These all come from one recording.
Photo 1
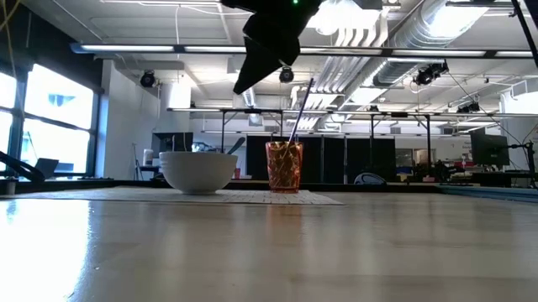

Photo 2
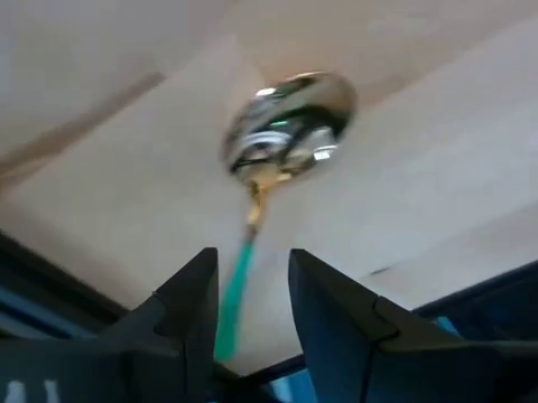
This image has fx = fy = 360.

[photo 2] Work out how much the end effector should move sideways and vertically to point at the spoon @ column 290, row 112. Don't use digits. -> One centimetre right / four centimetres up
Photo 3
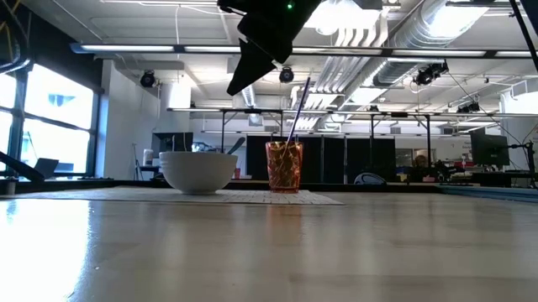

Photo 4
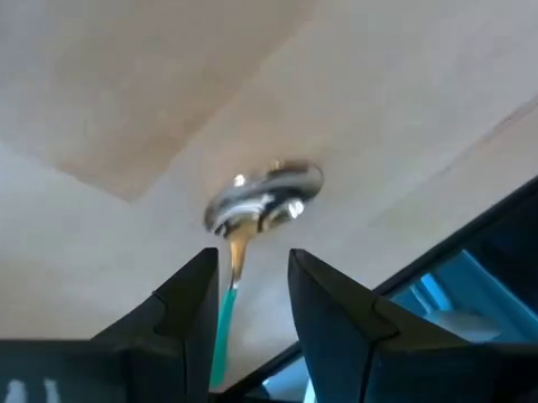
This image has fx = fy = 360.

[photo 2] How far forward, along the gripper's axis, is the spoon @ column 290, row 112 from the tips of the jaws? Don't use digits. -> Five centimetres
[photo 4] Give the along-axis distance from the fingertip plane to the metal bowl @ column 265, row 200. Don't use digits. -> Five centimetres
